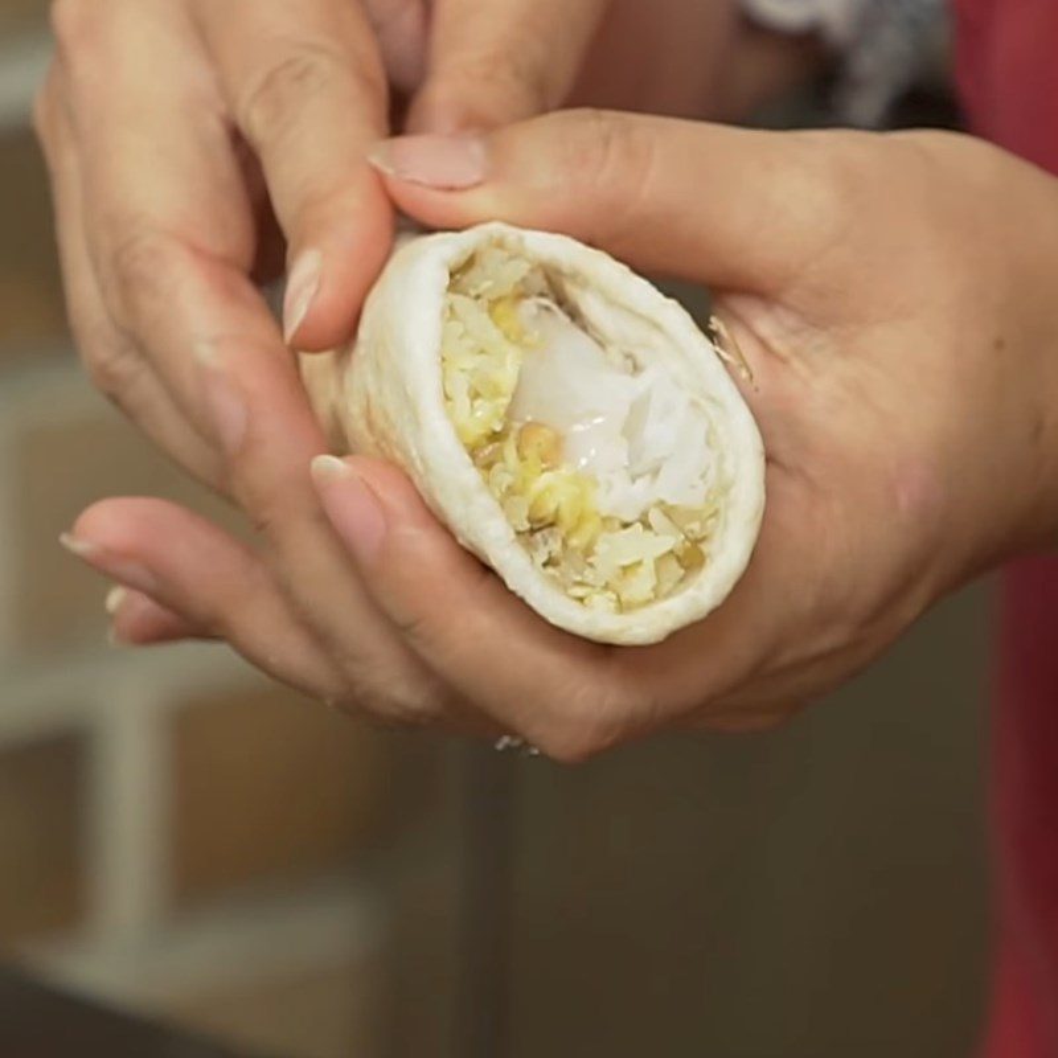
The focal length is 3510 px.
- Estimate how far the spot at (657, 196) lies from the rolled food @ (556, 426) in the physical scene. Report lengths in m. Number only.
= 0.034
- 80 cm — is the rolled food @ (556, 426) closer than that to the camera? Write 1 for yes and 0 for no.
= 1
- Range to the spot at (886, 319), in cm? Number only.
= 48.6
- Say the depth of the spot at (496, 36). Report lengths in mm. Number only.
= 524
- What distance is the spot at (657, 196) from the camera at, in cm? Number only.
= 47.6
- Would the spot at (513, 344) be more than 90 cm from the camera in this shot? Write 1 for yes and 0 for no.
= 0
